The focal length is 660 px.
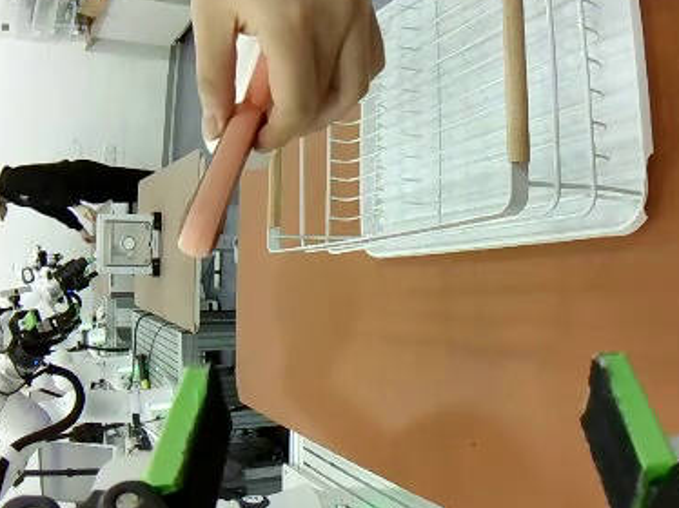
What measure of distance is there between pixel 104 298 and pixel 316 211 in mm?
3022

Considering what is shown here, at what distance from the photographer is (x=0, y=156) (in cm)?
478.9

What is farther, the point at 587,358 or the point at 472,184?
the point at 472,184

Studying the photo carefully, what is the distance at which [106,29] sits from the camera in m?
5.000

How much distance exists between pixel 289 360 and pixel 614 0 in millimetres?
751

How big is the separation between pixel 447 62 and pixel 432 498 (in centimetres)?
48.4

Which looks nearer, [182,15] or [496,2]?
[496,2]

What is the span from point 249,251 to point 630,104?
88.0 centimetres

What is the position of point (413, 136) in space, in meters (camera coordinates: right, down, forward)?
(0.085, -0.137, 0.758)

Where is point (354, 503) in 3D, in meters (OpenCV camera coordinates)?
(0.018, 0.398, 1.001)

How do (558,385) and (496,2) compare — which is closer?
(558,385)

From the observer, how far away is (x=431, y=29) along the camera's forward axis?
2.412ft

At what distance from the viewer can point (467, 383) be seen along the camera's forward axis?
0.650 metres

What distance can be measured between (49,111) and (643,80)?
17.441ft

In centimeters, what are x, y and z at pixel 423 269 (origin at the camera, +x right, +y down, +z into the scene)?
(9.3, 1.7, 72.9)

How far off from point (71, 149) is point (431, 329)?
5.013 metres

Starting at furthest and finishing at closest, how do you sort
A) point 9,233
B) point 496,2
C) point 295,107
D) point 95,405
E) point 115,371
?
point 9,233, point 115,371, point 95,405, point 496,2, point 295,107

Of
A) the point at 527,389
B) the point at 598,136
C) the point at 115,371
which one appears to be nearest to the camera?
the point at 598,136

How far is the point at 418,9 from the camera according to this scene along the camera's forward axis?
763 mm

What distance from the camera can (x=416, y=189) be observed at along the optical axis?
744 millimetres

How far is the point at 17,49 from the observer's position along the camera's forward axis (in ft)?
15.695

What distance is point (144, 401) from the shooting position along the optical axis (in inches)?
84.47

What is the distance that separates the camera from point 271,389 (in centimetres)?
111.5
